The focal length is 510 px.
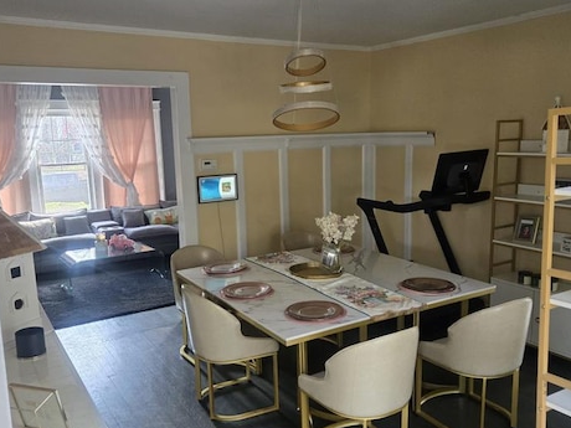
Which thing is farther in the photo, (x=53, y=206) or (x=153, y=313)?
(x=53, y=206)

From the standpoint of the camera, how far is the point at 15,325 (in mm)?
2294

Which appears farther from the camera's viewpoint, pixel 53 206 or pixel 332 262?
pixel 53 206

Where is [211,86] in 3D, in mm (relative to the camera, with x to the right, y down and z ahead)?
(-692, -1195, 4831)

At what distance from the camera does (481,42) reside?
14.5 feet

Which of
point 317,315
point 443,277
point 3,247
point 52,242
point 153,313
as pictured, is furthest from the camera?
point 52,242

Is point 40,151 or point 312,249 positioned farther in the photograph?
point 40,151

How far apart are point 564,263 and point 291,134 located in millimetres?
2767

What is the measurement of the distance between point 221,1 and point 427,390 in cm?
300

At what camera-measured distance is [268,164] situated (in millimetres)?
5231

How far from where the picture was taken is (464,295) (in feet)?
10.4

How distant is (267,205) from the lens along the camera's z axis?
208 inches

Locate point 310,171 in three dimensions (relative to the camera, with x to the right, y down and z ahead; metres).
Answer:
(0.27, -0.45, 5.50)

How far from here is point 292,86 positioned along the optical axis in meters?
3.38

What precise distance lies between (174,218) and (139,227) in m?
0.56

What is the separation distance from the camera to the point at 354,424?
3054mm

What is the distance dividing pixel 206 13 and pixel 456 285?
2663 mm

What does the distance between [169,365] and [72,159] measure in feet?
17.5

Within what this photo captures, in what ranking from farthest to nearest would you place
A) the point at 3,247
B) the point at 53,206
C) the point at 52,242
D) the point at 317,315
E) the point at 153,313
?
the point at 53,206, the point at 52,242, the point at 153,313, the point at 317,315, the point at 3,247

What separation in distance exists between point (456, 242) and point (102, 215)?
17.8 ft

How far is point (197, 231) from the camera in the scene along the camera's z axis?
4878mm

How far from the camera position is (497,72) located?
4317 mm

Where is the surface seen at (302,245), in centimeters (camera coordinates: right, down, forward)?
(16, 29, 482)
